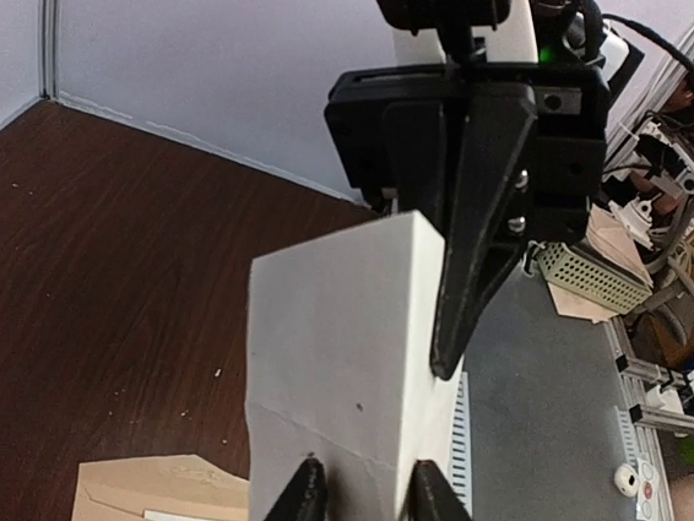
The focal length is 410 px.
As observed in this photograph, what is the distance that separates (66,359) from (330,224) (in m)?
0.42

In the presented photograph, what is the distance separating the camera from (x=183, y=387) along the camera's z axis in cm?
39.3

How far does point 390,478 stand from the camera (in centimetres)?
8.0

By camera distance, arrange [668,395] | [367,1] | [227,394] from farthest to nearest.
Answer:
[668,395] → [367,1] → [227,394]

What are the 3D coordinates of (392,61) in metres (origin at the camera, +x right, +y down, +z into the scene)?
(0.067, -0.298, 0.569)

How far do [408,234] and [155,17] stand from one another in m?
0.69

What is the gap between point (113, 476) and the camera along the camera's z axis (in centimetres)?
30.5

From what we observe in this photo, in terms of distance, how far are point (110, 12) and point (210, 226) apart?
43.1cm

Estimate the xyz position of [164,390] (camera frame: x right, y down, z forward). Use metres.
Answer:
(-0.188, 0.132, 0.383)

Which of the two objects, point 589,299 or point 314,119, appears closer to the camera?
point 314,119

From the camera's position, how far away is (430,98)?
0.12m

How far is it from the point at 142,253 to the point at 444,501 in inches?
19.62

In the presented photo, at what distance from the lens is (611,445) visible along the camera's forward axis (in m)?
0.53

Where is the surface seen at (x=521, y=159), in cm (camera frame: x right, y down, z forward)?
(4.9, -2.8, 10.7)

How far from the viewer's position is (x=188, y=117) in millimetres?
672

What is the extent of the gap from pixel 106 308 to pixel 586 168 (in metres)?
0.47

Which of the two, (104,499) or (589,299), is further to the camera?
(589,299)

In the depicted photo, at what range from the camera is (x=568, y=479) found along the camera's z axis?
0.46 metres

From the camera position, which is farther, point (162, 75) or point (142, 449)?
point (162, 75)

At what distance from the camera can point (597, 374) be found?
24.80 inches

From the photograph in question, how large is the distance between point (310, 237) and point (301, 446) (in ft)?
1.68

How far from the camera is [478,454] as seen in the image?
454mm

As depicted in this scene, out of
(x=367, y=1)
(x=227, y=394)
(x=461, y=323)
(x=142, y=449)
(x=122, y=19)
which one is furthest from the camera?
(x=122, y=19)
